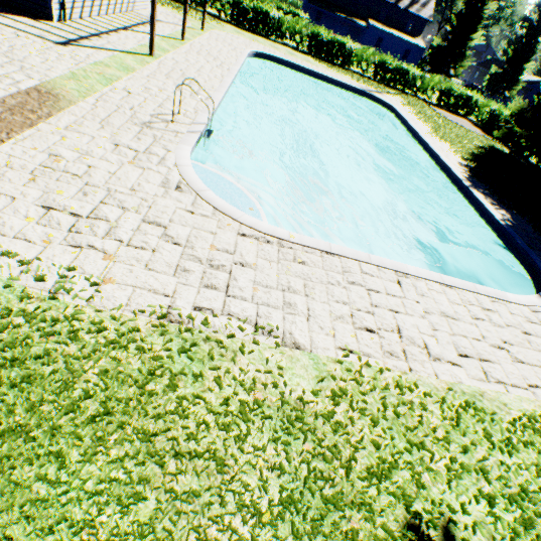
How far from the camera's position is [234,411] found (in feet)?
11.0

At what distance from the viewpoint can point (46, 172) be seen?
17.5 ft

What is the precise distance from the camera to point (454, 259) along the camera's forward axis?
39.6 feet

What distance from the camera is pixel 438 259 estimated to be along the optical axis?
39.4 ft

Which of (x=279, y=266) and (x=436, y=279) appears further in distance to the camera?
(x=436, y=279)

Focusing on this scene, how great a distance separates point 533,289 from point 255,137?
535 inches

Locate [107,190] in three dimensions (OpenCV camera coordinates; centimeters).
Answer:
(-269, -131, 547)

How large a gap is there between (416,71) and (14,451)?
34879 mm

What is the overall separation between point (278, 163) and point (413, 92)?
21.8 meters

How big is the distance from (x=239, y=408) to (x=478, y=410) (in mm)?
3290

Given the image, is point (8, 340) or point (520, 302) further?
point (520, 302)

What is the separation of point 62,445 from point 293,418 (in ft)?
6.98

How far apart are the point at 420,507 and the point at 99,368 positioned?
11.6ft

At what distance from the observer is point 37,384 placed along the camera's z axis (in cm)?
298

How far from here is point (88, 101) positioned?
25.4 feet

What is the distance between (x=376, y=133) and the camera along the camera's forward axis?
73.6 feet

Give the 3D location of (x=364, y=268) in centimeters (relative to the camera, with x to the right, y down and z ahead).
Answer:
(178, -4, 604)

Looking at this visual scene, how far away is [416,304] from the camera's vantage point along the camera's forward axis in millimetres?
5675

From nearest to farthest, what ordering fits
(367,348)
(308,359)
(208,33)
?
(308,359) → (367,348) → (208,33)

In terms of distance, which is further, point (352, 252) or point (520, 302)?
point (520, 302)

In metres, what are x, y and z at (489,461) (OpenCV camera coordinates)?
(2.65, 2.32, 3.76)

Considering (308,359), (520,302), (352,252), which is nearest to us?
(308,359)

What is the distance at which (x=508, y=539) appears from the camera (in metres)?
3.16
